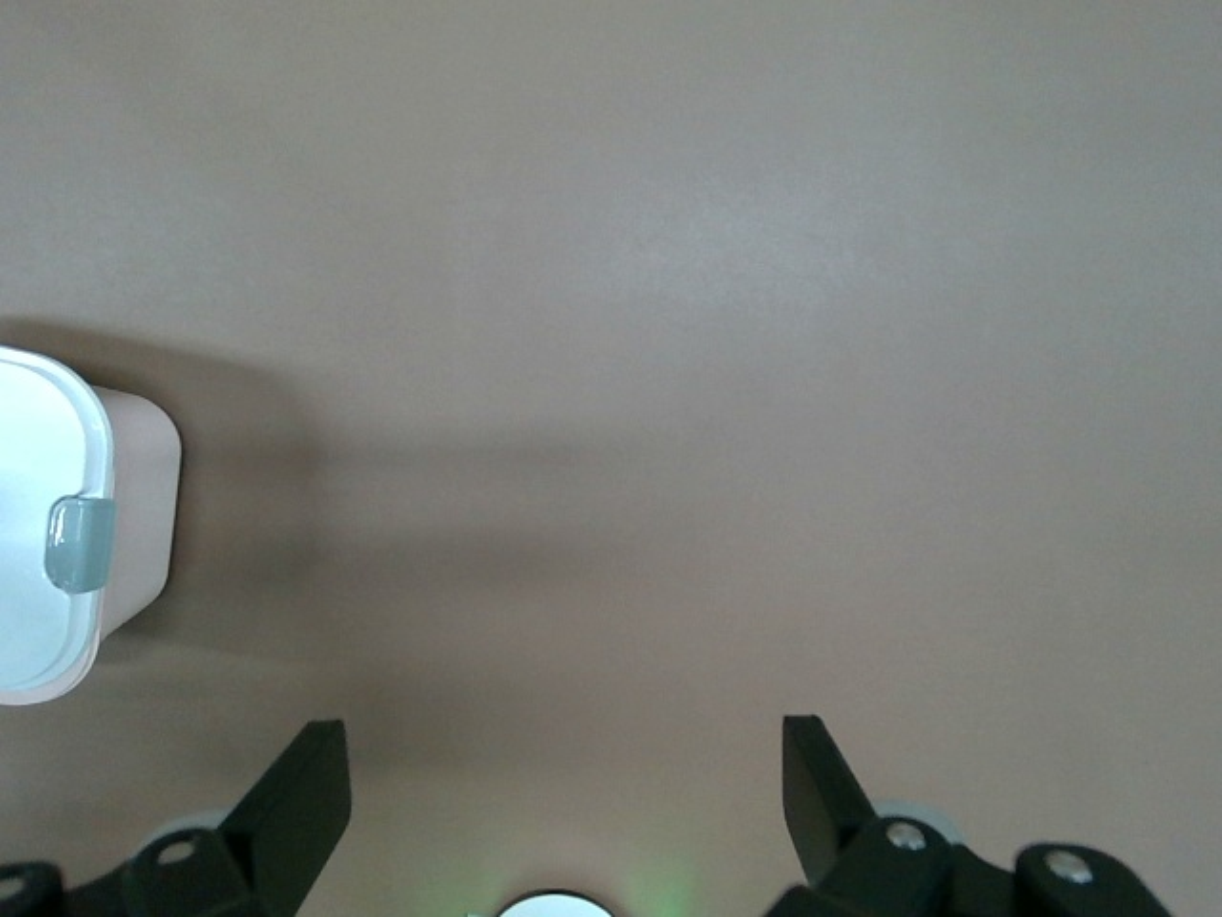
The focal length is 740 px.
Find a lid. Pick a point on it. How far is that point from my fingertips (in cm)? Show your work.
Where the fingertips would meet: pixel (566, 730), depth: about 16.4 cm
Lid: pixel (58, 447), depth: about 48.9 cm
Forward = object depth - fingertip depth = 48.9 - 16.4 = 32.5 cm
Right of the fingertips: about -36.2 cm
Down from the fingertips: about -6.9 cm
Straight-line distance = sqrt(forward^2 + right^2 + down^2) = sqrt(32.5^2 + (-36.2)^2 + (-6.9)^2) = 49.1 cm
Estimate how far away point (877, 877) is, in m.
0.096
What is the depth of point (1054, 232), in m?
0.599
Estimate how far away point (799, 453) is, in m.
0.635
